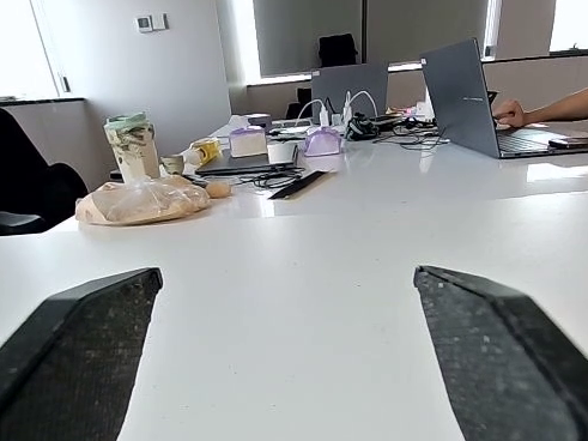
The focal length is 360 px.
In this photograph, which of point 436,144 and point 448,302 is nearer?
point 448,302

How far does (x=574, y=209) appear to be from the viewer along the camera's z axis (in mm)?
486

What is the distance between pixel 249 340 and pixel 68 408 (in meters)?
0.227

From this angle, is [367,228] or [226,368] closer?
[226,368]

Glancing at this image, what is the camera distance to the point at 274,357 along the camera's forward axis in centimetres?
25.5

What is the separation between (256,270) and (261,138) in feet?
1.911

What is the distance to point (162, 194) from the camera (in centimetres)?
56.3

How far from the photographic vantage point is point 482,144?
0.810 meters

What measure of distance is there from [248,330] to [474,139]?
29.21 inches

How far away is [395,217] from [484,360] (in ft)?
1.487

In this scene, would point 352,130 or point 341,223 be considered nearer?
point 341,223

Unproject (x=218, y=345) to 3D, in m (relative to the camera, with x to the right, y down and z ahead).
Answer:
(-0.058, 0.097, 0.270)

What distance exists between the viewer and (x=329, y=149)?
37.47 inches

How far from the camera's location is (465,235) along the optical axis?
43.2 centimetres

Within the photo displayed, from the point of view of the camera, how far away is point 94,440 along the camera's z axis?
0.062 meters

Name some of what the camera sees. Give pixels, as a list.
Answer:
- open laptop [471,97]

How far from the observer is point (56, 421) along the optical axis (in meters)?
0.054

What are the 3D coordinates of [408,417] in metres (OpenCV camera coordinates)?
(0.066, 0.113, 0.203)
